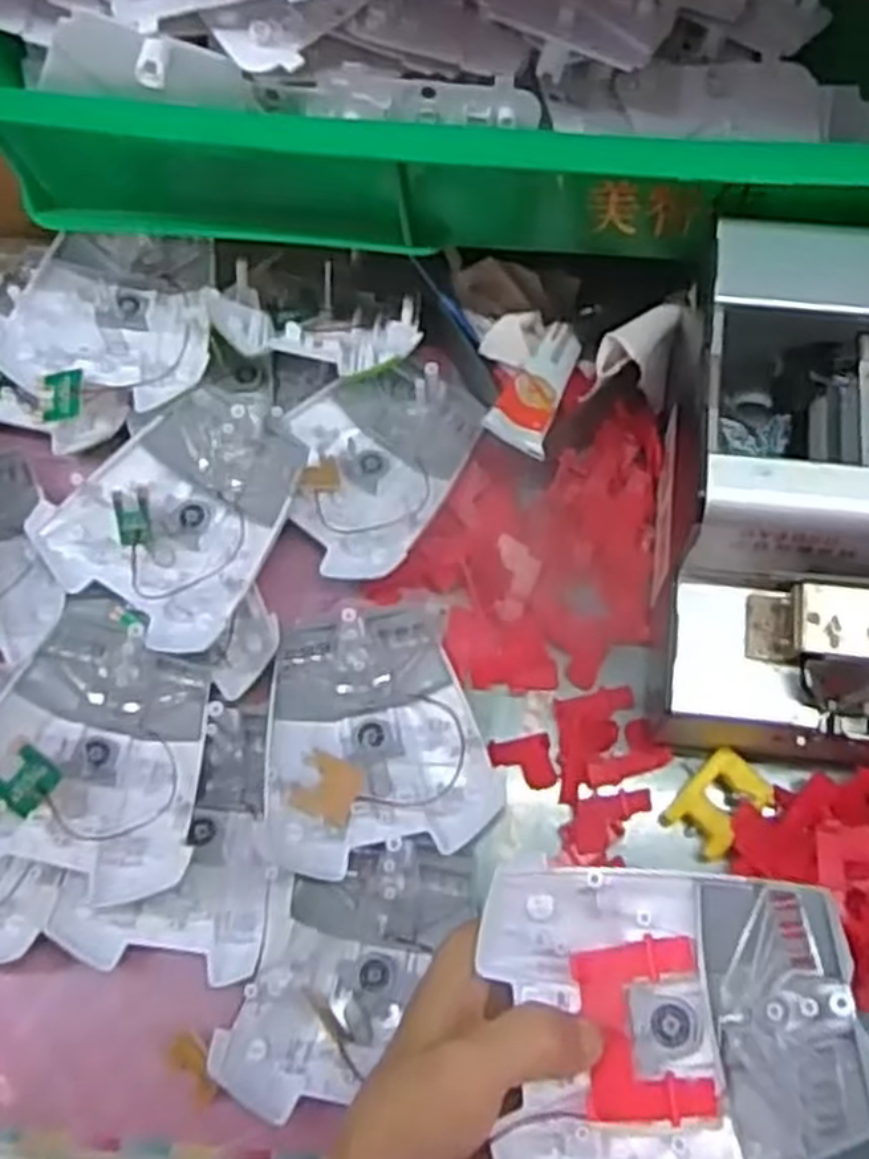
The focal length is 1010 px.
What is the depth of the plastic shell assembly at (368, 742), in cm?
44.5
